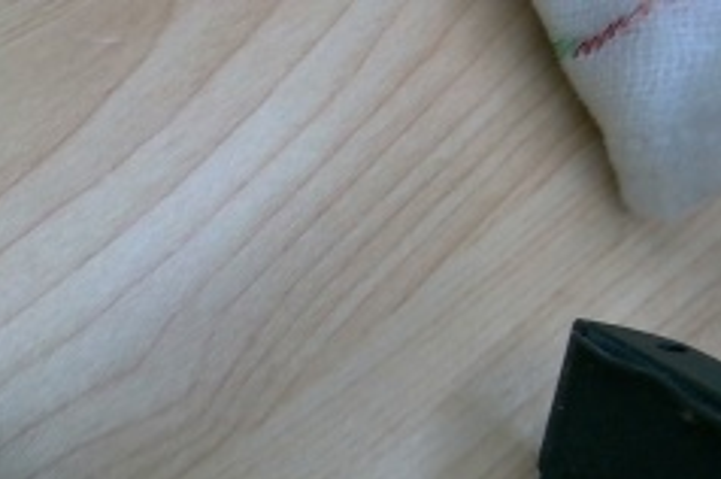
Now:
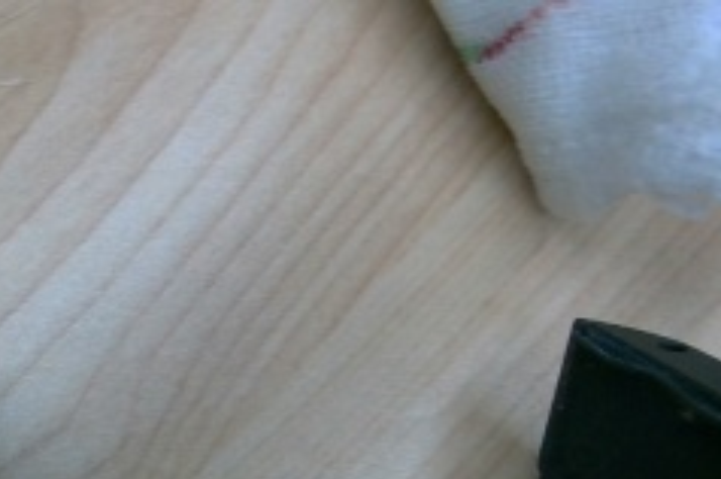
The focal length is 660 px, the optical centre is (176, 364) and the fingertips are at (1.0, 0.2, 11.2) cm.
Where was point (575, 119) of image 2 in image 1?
[671, 115]
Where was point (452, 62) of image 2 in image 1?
[546, 55]
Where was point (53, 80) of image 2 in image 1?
[148, 41]
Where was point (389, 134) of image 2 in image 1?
[474, 122]
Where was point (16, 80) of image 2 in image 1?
[113, 39]
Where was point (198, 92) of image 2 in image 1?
[289, 65]
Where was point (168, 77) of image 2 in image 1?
[260, 48]
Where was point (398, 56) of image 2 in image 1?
[490, 46]
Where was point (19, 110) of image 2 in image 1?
[114, 67]
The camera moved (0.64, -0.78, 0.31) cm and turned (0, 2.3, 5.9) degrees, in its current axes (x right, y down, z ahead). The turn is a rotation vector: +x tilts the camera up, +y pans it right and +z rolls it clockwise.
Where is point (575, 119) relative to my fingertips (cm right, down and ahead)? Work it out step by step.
In image 1: (671, 115)
Lens distortion: small
Without the rotation = (671, 115) rotated by (0, -2.3, -5.9) degrees = (604, 75)
Parallax in y = 75 − 119 = -44 px
Pixels from centre = 75 − 364 = -289 px
Depth = (focal length × move down − pixels from centre × move ahead) / parallax = (660 × (-0.78) − (-289) × 0.31) / (-44) = (-514.8 − (-89.59)) / (-44) = -425.21 / (-44) = 9.7 cm
Right of the camera = (x − centre x) × depth / focal length = (575 − 176) × 9.7 / 660 = 5.9 cm
Down from the camera = (y − centre y) × depth / focal length = (119 − 364) × 9.7 / 660 = -3.6 cm
From the fingertips = (right, down, depth) − fingertips = (5.9, -3.6, 9.7) − (1.0, 0.2, 11.2) = (4.9, -3.8, -1.5) cm
Would closing now pinch that exact spot? no
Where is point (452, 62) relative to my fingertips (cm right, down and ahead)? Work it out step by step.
In image 1: (546, 55)
Lens distortion: small
Without the rotation = (546, 55) rotated by (0, -2.3, -5.9) degrees = (479, 27)
Parallax in y = 27 − 62 = -35 px
Pixels from centre = 27 − 364 = -337 px
Depth = (focal length × move down − pixels from centre × move ahead) / parallax = (660 × (-0.78) − (-337) × 0.31) / (-35) = (-514.8 − (-104.47)) / (-35) = -410.33 / (-35) = 11.7 cm
Right of the camera = (x − centre x) × depth / focal length = (452 − 176) × 11.7 / 660 = 4.9 cm
Down from the camera = (y − centre y) × depth / focal length = (62 − 364) × 11.7 / 660 = -5.4 cm
From the fingertips = (right, down, depth) − fingertips = (4.9, -5.4, 11.7) − (1.0, 0.2, 11.2) = (3.9, -5.6, 0.5) cm
Would closing now pinch that exact spot? no
